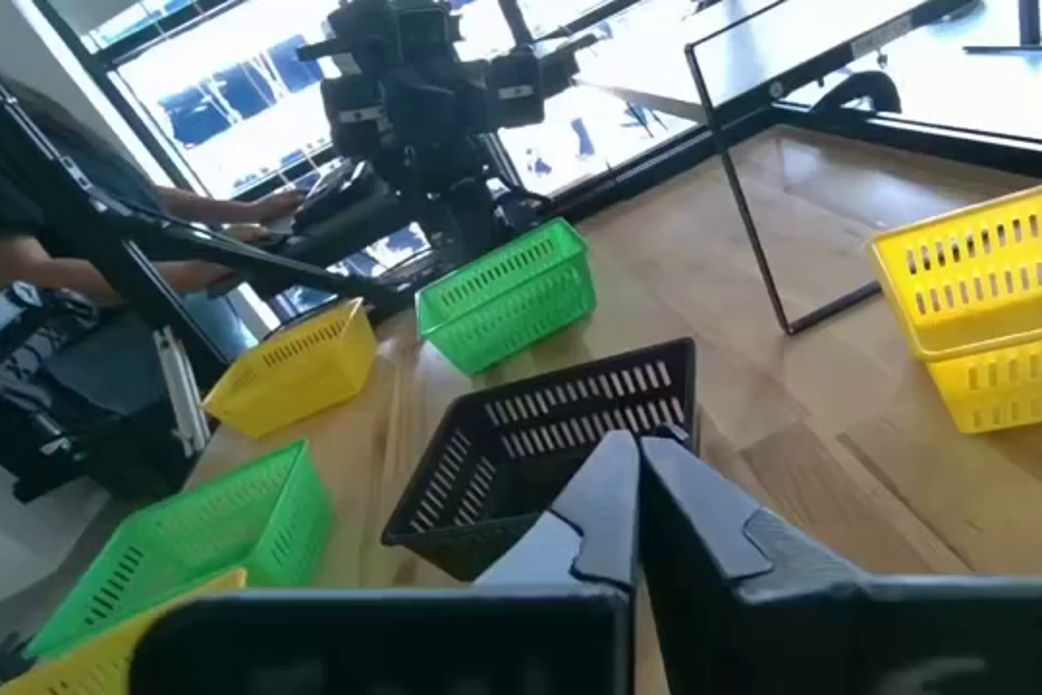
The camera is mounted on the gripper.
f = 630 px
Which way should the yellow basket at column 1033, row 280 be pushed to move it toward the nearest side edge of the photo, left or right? right
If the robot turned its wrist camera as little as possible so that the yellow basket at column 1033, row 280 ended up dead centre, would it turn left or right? right
